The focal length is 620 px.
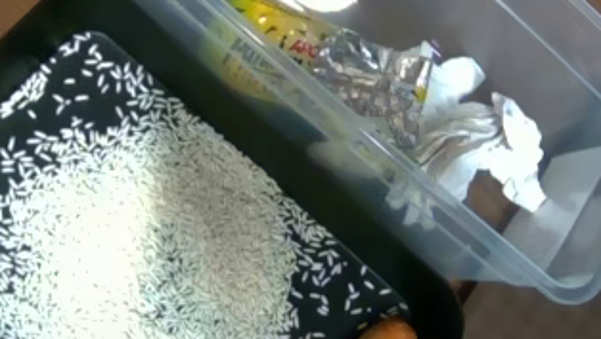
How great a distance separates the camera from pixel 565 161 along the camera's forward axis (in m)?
0.381

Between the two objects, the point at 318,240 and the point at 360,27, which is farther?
the point at 360,27

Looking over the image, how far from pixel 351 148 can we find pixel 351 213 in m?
0.060

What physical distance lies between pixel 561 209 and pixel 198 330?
20.9 cm

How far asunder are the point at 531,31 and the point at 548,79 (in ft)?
0.111

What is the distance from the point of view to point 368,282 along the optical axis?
35.4 cm

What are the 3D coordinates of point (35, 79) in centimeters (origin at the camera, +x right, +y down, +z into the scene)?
(-13.9, -4.7, 31.9)

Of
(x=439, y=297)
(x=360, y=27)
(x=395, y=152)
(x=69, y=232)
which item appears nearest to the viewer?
(x=395, y=152)

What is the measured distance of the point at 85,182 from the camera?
12.44 inches

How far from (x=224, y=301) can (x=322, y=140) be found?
0.100 meters

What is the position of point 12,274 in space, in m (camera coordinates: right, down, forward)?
(-0.143, 0.052, 0.296)

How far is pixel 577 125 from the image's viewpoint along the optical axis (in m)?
0.372

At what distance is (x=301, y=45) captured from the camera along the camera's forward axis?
351 millimetres

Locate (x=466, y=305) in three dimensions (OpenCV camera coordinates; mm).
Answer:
(97, 81, 372)

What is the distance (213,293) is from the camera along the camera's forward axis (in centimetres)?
32.5

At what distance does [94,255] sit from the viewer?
31.0 cm

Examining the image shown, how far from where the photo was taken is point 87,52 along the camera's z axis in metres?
0.330

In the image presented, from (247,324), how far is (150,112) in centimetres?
12.6

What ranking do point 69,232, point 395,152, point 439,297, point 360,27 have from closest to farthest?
point 395,152, point 69,232, point 439,297, point 360,27

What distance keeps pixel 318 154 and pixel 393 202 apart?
4.5cm

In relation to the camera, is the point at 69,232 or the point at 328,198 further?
the point at 328,198

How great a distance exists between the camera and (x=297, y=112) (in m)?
0.294

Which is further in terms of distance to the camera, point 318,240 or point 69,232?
point 318,240
